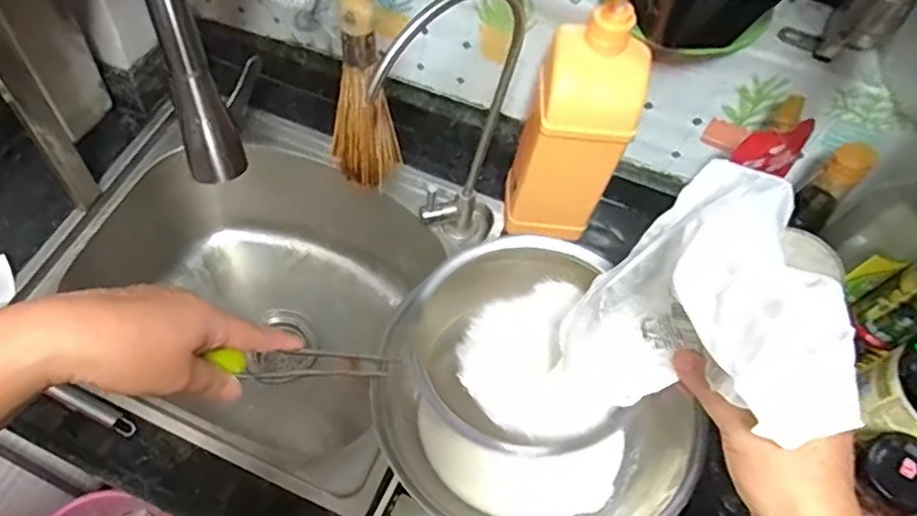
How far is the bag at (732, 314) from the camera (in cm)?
35.2
